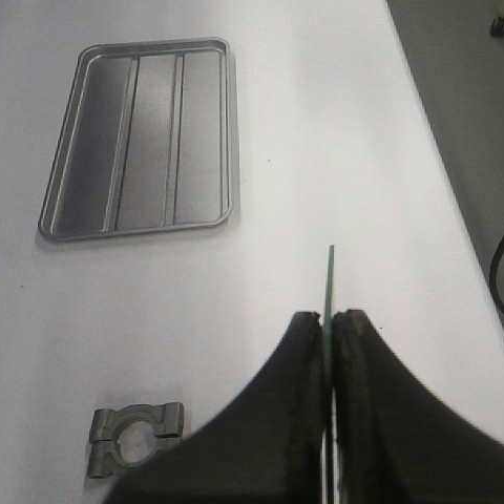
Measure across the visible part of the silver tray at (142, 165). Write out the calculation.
Actual size ~ 14.7 cm
Opposite edges: (58, 144), (232, 133)
Apparent size = sqrt((232 - 58)**2 + (144 - 133)**2) = 174 px
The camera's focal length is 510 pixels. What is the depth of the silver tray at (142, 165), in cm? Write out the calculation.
Depth = focal length * actual size / apparent size = 510 * 14.7 / 174 = 43.1 cm
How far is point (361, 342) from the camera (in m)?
0.105
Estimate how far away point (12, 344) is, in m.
0.350
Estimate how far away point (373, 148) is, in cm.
45.2
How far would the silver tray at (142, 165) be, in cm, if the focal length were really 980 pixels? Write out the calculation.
Depth = focal length * actual size / apparent size = 980 * 14.7 / 174 = 82.8 cm
